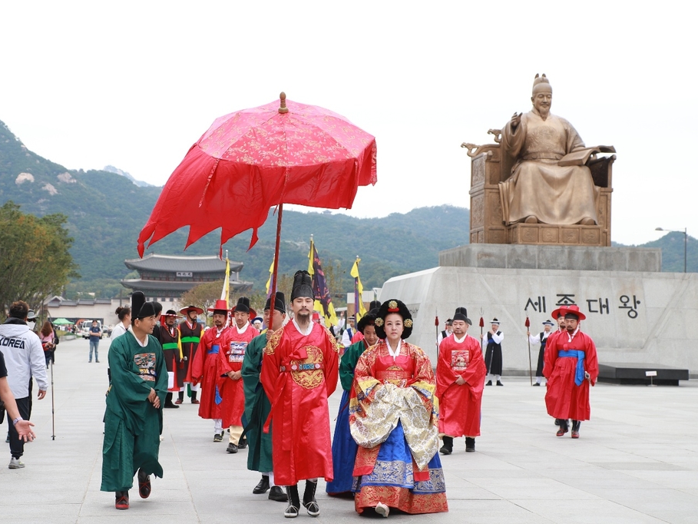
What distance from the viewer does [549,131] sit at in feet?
67.4

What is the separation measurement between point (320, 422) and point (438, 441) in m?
0.87

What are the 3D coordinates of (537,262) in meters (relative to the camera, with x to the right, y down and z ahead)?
(4.25, 0.01, 20.18)

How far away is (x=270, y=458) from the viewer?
658 cm

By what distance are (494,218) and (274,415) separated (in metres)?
15.0

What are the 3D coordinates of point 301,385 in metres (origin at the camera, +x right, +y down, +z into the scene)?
(-0.33, 0.85, 6.13)

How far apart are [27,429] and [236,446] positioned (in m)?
4.18

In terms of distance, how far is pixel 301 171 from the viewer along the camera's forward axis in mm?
5594

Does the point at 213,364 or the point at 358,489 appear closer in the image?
the point at 358,489

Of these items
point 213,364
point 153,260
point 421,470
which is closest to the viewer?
point 421,470

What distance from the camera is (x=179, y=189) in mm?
5633

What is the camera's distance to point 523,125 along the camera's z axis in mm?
20374

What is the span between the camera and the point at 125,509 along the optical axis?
613cm

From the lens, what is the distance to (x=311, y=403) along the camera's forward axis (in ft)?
20.0

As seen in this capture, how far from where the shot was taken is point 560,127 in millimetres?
20685

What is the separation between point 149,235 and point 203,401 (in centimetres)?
552

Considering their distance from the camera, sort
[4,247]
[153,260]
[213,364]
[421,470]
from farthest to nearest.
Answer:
[153,260], [4,247], [213,364], [421,470]

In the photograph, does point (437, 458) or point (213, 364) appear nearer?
point (437, 458)

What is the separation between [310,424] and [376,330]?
0.88 metres

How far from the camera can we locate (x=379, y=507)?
595 cm

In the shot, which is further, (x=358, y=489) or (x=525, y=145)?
(x=525, y=145)

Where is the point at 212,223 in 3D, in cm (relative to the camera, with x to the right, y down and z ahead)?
(-92, -26, 601)

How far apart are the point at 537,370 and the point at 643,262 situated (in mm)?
4329
